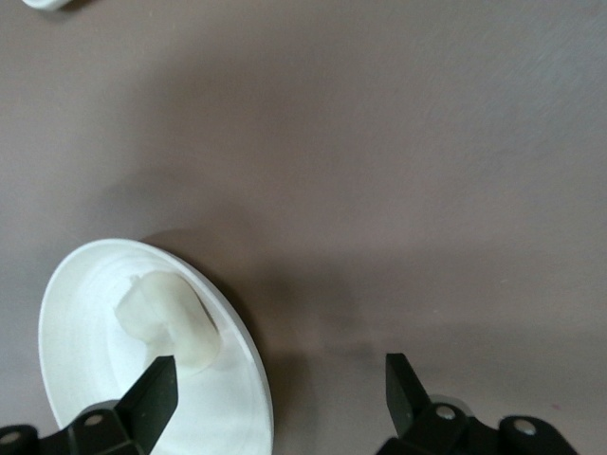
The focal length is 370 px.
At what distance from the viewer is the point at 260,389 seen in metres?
0.197

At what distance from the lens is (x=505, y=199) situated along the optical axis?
15.5cm

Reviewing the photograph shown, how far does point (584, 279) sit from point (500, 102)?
0.079 metres

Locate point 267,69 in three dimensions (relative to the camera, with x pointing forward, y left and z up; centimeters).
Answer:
(19.1, 2.0, 8.3)

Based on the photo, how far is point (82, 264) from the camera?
8.67 inches

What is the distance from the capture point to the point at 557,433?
94 millimetres

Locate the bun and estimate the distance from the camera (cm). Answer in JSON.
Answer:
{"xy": [172, 328], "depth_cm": 20.5}

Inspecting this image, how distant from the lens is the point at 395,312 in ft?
0.594

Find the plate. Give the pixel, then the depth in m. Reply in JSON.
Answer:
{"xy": [85, 380], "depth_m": 0.247}

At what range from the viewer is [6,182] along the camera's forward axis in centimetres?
29.8

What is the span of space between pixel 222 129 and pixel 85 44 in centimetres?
12.5

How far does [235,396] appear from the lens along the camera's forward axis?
0.208m

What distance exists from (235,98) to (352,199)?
0.086m

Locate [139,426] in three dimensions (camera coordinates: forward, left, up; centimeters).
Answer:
(11.6, 5.3, -6.3)

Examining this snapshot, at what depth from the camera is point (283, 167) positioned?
195mm

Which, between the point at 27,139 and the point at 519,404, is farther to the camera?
the point at 27,139

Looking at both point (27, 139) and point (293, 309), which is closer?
point (293, 309)

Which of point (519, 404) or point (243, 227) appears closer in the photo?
point (519, 404)

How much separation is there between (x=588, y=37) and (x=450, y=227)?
0.086m
